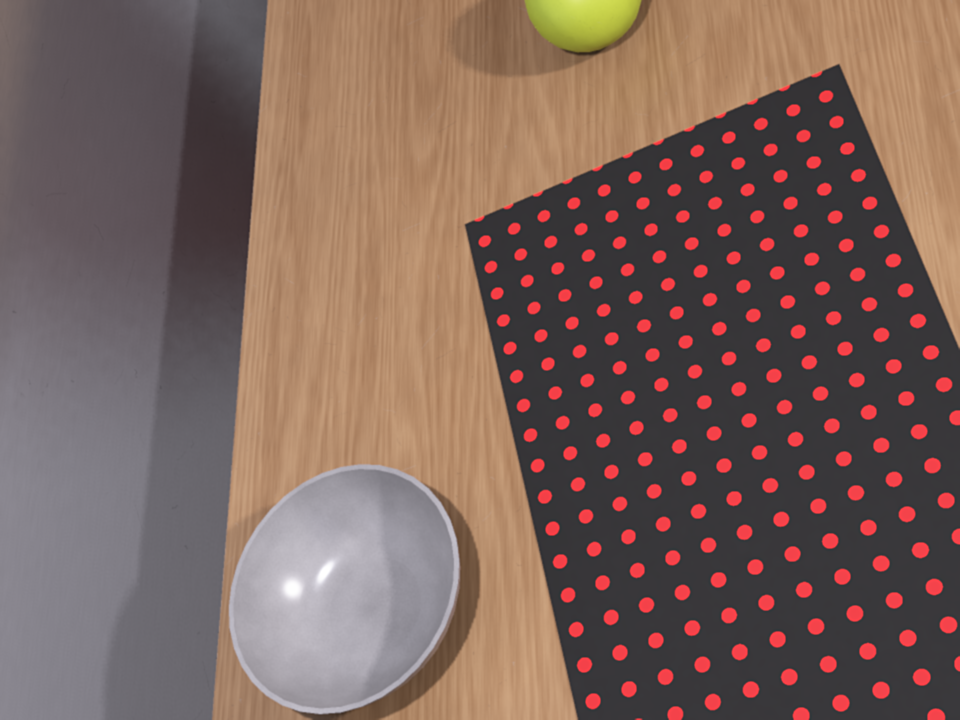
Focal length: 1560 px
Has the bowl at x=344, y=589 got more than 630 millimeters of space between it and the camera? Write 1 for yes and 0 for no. 1
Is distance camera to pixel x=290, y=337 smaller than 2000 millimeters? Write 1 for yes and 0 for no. 1
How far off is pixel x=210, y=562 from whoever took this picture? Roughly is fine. 1222 millimeters
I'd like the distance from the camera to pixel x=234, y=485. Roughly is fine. 1014 millimeters
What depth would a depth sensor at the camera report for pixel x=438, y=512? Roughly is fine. 893 millimeters
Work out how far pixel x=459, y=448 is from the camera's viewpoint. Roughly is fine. 956 millimeters
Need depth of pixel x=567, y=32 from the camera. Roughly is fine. 1010 millimeters
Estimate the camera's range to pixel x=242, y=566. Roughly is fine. 927 millimeters
